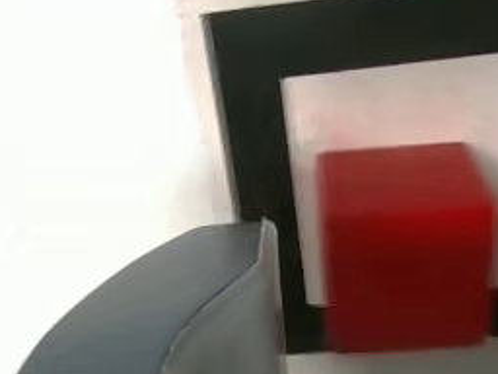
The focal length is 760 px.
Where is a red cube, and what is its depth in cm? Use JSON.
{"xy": [411, 213], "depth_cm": 17.2}
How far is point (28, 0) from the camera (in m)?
0.186
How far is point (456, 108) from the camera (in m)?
0.198
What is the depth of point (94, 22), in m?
0.189
